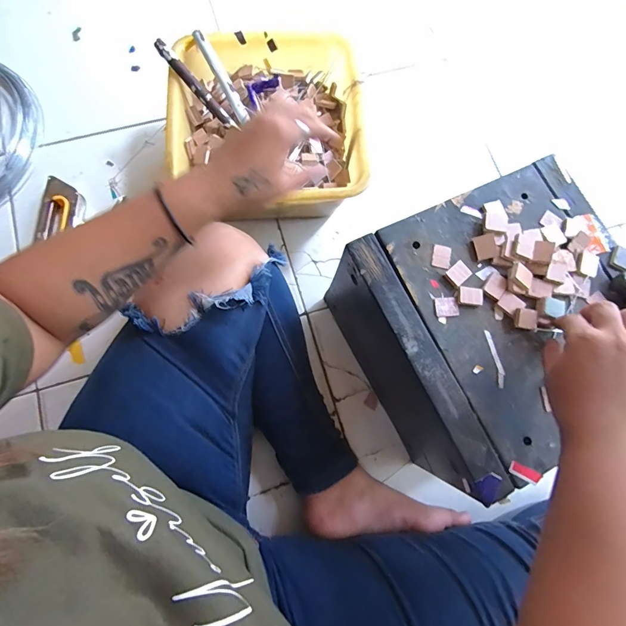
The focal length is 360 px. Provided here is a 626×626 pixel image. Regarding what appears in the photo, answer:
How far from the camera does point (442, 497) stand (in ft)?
1.681

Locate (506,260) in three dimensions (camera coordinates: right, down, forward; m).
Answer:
(0.198, -0.053, 0.373)

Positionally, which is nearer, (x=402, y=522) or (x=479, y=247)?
(x=479, y=247)

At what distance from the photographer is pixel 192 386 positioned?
38.3 cm

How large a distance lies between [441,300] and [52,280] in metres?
0.347

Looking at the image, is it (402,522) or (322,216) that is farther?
(322,216)

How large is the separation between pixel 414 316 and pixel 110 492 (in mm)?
284

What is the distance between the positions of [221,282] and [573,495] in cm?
35.7

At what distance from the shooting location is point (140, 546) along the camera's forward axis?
0.643 feet

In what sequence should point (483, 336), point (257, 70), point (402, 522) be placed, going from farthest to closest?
point (257, 70)
point (402, 522)
point (483, 336)

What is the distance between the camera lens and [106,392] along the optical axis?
1.319 ft

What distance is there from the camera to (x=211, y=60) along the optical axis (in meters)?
0.520

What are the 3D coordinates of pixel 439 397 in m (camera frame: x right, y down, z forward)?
(0.120, 0.081, 0.346)

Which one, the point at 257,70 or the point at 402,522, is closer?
the point at 402,522

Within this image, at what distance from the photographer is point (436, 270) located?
374 millimetres

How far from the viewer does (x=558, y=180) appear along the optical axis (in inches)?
16.20

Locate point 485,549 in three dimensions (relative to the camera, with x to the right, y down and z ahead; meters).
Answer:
(0.196, 0.269, 0.414)

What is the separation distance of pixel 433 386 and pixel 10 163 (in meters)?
0.731

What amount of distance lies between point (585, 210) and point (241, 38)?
52.0 centimetres

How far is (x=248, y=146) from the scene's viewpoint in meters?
0.323

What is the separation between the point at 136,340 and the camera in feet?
1.351

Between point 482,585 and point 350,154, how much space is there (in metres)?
0.550

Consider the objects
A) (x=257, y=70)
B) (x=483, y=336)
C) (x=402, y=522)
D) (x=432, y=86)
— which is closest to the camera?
(x=483, y=336)
